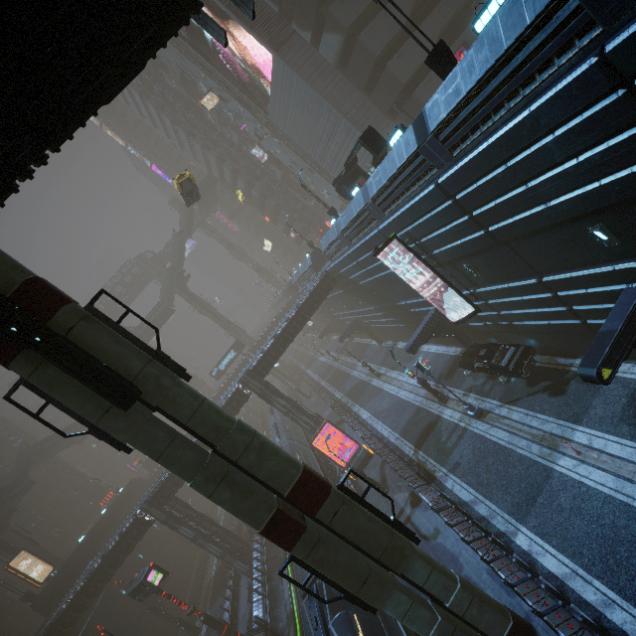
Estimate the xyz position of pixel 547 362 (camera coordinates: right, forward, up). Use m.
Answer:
(12.86, 17.86, -2.48)

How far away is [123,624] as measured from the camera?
3117 centimetres

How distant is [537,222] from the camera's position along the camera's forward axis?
36.1 feet

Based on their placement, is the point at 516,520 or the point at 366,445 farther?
the point at 366,445

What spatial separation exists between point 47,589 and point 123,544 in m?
11.2

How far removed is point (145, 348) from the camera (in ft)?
29.2

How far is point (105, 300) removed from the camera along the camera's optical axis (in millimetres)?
77375

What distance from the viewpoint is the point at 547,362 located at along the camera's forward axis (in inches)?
703

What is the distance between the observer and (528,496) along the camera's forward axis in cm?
1402

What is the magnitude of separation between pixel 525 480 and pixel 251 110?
153 ft

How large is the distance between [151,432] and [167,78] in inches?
2204

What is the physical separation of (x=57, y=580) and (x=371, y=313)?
134ft

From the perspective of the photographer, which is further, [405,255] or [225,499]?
[405,255]

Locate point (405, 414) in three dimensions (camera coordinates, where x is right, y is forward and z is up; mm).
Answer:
(7143, 25828, -7870)

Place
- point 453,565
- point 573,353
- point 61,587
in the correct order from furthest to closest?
point 61,587 > point 573,353 > point 453,565

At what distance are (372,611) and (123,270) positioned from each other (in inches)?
3411

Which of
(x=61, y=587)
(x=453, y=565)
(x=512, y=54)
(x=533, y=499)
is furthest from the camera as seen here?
(x=61, y=587)

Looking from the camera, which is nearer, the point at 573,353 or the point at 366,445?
the point at 573,353

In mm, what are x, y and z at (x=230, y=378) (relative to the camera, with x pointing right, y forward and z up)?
(-15920, 57562, -10883)

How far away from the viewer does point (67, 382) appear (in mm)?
8227

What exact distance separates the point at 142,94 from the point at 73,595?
212 feet

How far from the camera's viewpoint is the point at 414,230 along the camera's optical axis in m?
16.0

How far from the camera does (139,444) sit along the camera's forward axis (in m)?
8.56
